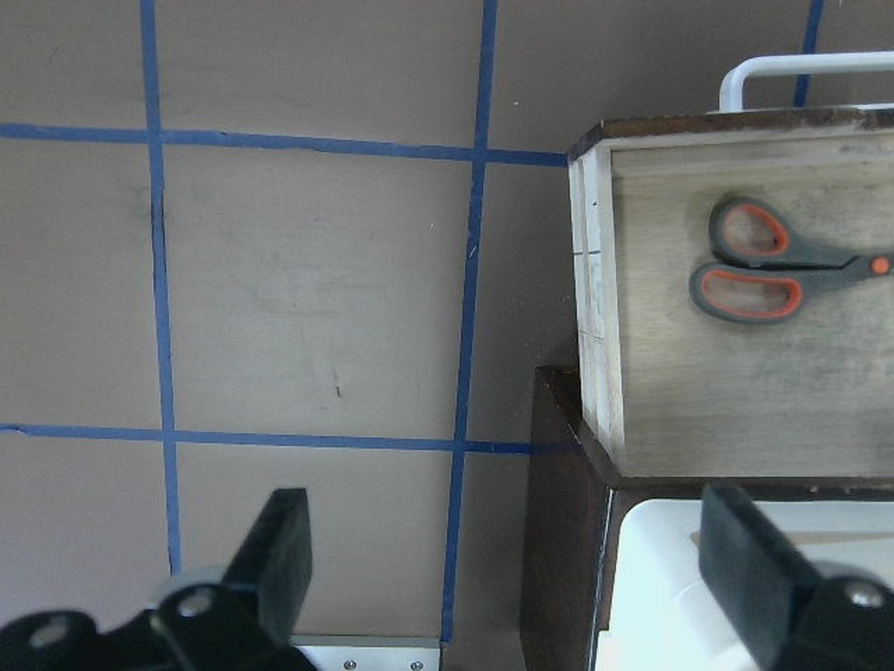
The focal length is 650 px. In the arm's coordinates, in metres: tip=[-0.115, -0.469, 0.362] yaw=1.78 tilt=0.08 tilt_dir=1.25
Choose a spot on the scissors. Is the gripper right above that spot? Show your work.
Scissors: at (774, 269)
Spot straight below the gripper: (452, 271)
Gap right in the picture: about 0.196 m
Gap up in the picture: about 0.015 m
Picture right, in the arm's axes = (cos(yaw), sin(yaw)) = (cos(1.78), sin(1.78)) = (-0.208, 0.978)
Picture up, in the arm's axes = (-sin(yaw), cos(yaw)) = (-0.978, -0.208)
Move = gap right * picture right + gap up * picture up = 0.196 * (-0.208, 0.978) + 0.015 * (-0.978, -0.208) = (-0.055, 0.189) m
Goal = tip + move = (-0.115, -0.469) + (-0.055, 0.189) = (-0.170, -0.280) m
Distance to move = sqrt((-0.055)^2 + 0.189^2) = 0.197 m
Lined up (within 0.02 m)? 0.197 >= 0.02, so no
